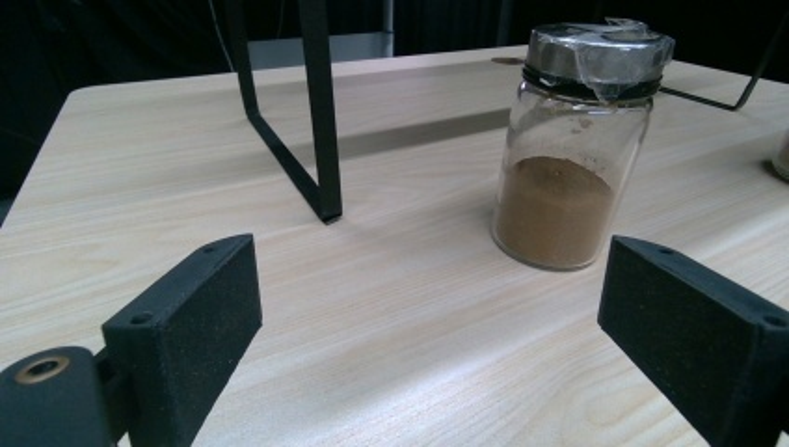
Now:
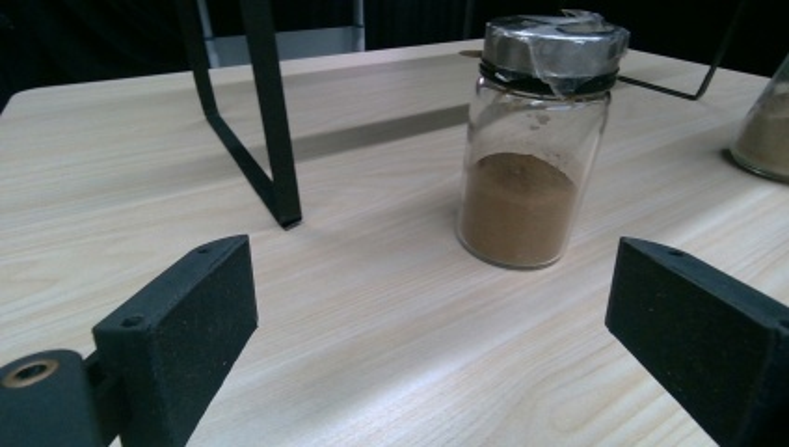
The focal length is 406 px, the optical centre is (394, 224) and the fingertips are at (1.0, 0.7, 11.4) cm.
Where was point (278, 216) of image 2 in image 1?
[319, 211]
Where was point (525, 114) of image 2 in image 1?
[568, 118]
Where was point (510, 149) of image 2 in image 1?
[548, 154]
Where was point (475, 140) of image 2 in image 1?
[514, 143]
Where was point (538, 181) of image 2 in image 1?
[576, 184]
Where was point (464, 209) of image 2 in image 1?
[500, 210]
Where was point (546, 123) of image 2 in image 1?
[587, 128]
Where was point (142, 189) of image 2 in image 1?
[189, 181]
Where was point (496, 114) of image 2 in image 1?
[538, 118]
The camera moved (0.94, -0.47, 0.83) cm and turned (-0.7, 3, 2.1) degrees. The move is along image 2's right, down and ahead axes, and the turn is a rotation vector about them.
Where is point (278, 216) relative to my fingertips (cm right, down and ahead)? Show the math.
Match in image 1: (319, 211)
Lens distortion: small, but the shift is too small to rely on once the turn is undone
Depth by eye ≈ 23.7 cm
Right of the camera = (x − centre x) × depth ÷ focal length = (278 − 394) × 23.7 ÷ 406 = -6.8 cm
Down from the camera = (y − centre y) × depth ÷ focal length = (216 − 224) × 23.7 ÷ 406 = -0.5 cm
Offset = (right, down, depth) − fingertips = (-6.8, -0.5, 23.7) − (1.0, 0.7, 11.4) = (-7.8, -1.2, 12.3) cm
Between the fingers? no
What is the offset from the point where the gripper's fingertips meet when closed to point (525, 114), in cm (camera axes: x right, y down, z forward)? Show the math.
Match in image 1: (568, 118)
Lens distortion: small, but the shift is too small to rely on once the turn is undone
Depth by eye ≈ 17.2 cm
Right of the camera = (x − centre x) × depth ÷ focal length = (525 − 394) × 17.2 ÷ 406 = 5.5 cm
Down from the camera = (y − centre y) × depth ÷ focal length = (114 − 224) × 17.2 ÷ 406 = -4.7 cm
Offset = (right, down, depth) − fingertips = (5.5, -4.7, 17.2) − (1.0, 0.7, 11.4) = (4.5, -5.4, 5.8) cm
Between the fingers? no
